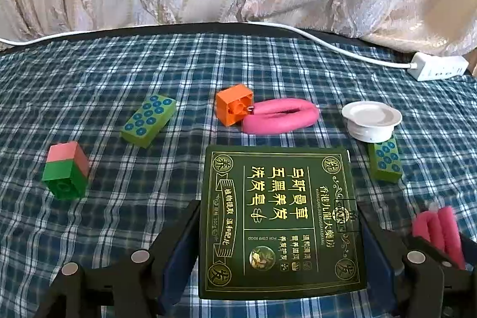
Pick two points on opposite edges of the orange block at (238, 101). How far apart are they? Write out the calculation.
True span ≈ 4.1 cm
Edge pixels: (215, 113), (253, 94)
Span in the image = √((253 − 215)² + (113 − 94)²) = 42 px
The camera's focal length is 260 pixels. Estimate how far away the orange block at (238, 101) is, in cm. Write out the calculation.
Distance = focal length × true span ÷ span in the image = 260 × 4.1 ÷ 42 = 25.4 cm
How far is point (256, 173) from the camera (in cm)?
10.4
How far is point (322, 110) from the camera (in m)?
0.297
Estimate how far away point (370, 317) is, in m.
0.147
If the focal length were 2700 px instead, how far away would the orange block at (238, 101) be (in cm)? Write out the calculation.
Distance = focal length × true span ÷ span in the image = 2700 × 4.1 ÷ 42 = 263.6 cm
